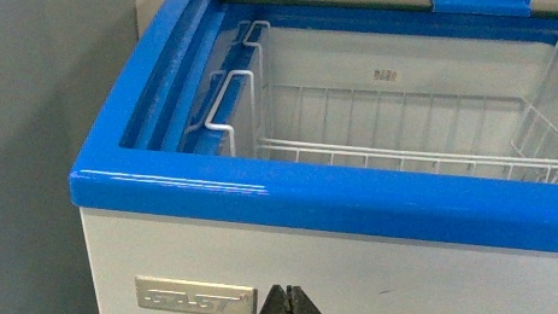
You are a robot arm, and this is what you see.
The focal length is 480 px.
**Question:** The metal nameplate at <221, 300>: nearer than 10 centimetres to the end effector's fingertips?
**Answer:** No.

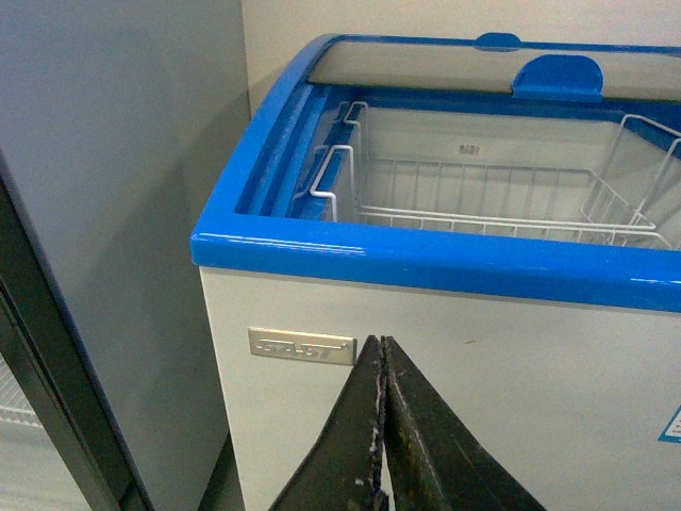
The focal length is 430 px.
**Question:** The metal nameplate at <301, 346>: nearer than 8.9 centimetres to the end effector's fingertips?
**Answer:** No.

